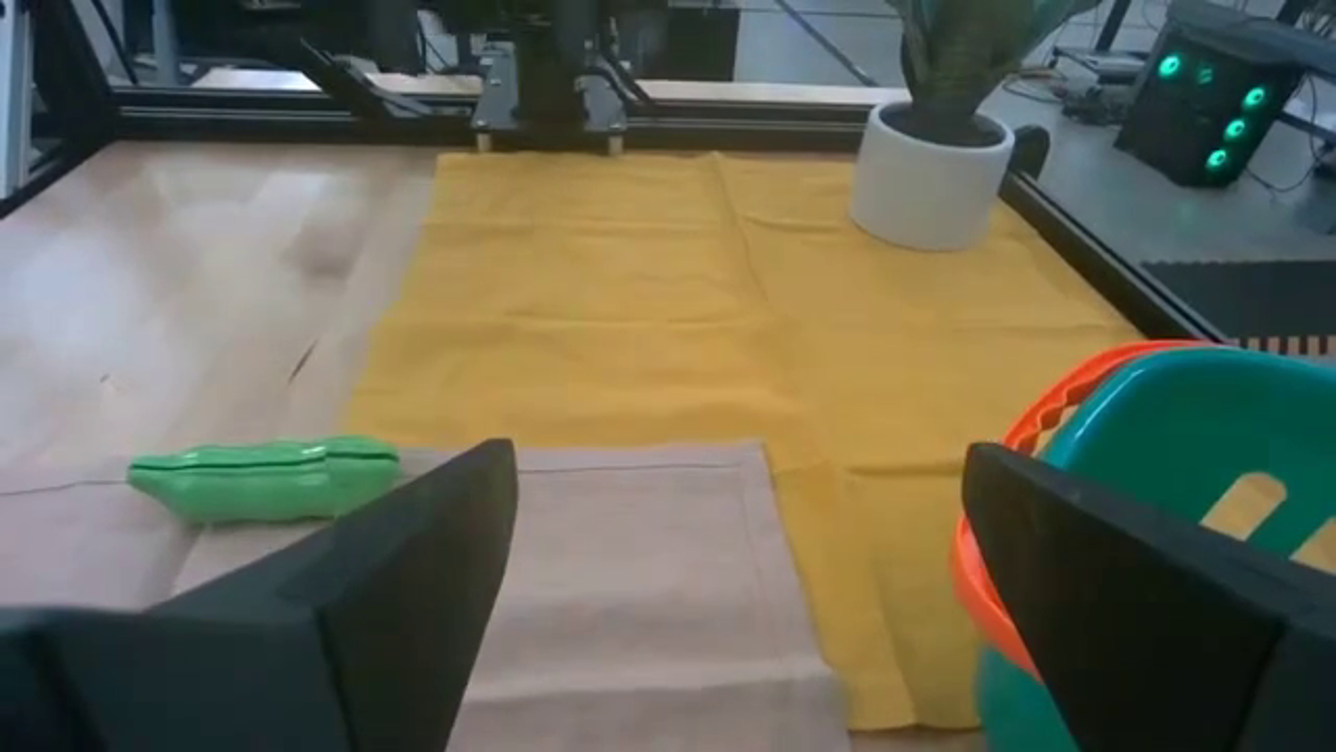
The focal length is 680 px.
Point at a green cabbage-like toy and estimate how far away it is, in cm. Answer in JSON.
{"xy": [276, 481], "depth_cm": 25.2}
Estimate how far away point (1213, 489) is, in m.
0.242
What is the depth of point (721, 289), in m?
0.416
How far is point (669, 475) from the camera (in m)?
0.296
